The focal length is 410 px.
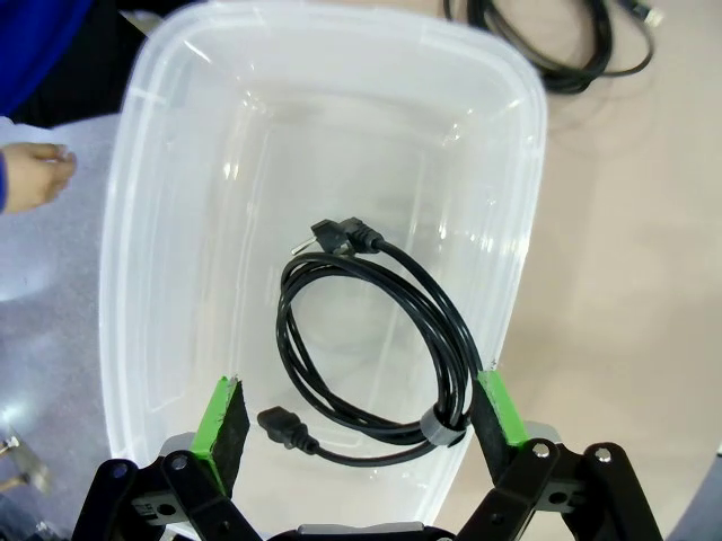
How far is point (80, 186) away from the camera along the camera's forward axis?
109.6cm

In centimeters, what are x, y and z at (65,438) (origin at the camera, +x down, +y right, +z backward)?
(68.4, -125.2, -132.4)

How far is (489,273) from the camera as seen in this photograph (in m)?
0.197

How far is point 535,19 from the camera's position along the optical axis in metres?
0.250

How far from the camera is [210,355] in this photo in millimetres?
312

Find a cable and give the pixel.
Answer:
(341, 236)

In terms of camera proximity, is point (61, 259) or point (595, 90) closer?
point (595, 90)

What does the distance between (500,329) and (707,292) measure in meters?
0.265

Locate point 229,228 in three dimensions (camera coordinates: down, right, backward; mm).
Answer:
(-37, -96, -290)

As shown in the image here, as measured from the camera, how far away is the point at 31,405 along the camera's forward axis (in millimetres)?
1315

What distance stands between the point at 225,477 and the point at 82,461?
1.836 meters

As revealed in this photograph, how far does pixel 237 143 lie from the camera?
274mm

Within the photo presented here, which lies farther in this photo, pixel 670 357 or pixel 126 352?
pixel 670 357

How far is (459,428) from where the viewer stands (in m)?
0.189

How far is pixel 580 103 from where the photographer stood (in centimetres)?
26.1

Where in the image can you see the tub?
[530, 147]

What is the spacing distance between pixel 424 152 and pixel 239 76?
13.6 centimetres

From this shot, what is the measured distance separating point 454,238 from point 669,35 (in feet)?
0.923
